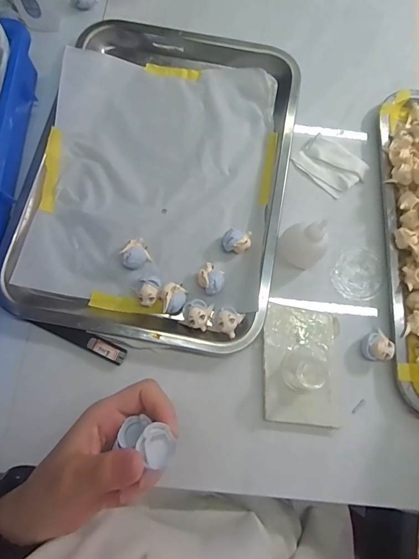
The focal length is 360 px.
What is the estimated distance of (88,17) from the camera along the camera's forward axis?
432 mm

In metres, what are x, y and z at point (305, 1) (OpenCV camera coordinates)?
(0.128, -0.372, 0.432)

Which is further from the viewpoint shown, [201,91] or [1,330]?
[201,91]

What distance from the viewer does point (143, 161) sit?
386 millimetres

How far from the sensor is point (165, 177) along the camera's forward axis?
383 mm

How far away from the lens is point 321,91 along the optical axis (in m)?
0.41

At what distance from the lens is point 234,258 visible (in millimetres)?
371

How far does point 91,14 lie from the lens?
16.97 inches

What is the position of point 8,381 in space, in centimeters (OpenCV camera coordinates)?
(-18.7, 9.1, 36.1)

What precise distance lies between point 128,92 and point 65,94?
69mm

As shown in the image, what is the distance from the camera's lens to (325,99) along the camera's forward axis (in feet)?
1.33

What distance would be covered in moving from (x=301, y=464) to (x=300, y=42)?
47.8cm

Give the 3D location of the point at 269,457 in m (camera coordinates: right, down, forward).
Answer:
(0.054, 0.153, 0.338)

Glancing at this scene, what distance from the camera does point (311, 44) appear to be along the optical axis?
424mm

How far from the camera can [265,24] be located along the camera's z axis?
434 mm

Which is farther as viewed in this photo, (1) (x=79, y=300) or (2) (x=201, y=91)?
(2) (x=201, y=91)

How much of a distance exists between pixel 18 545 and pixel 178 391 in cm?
14.7

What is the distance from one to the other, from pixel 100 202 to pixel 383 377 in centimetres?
33.0

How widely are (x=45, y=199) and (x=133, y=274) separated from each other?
0.398 ft

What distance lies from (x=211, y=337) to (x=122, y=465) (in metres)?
0.15
